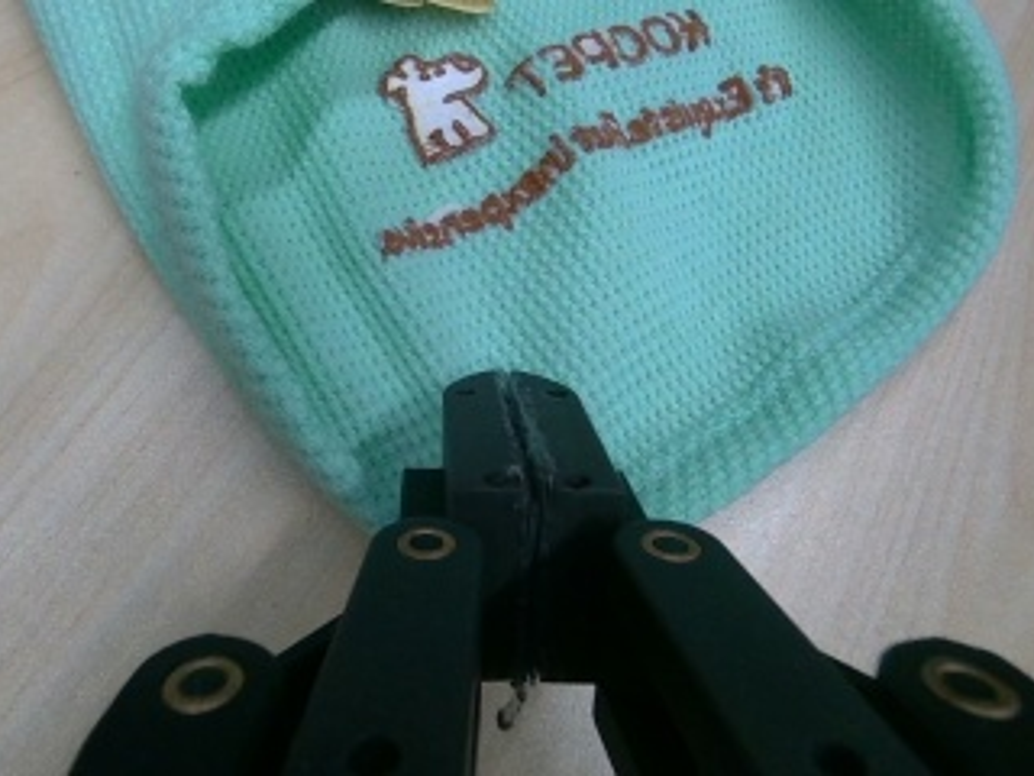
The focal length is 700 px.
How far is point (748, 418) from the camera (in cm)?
10.1
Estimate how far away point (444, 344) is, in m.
0.098
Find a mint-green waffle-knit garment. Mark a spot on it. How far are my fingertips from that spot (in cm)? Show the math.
Where the fingertips would meet: pixel (506, 428), depth ≈ 11.2 cm
Mint-green waffle-knit garment: pixel (651, 202), depth ≈ 11.1 cm
Forward = object depth − fingertip depth = 11.1 − 11.2 = -0.1 cm
Right of the fingertips ≈ 2.3 cm
Down from the fingertips ≈ -3.6 cm
Straight-line distance = √(forward² + right² + down²) = √((-0.1)² + 2.3² + (-3.6)²) = 4.3 cm
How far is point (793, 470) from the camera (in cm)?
11.7
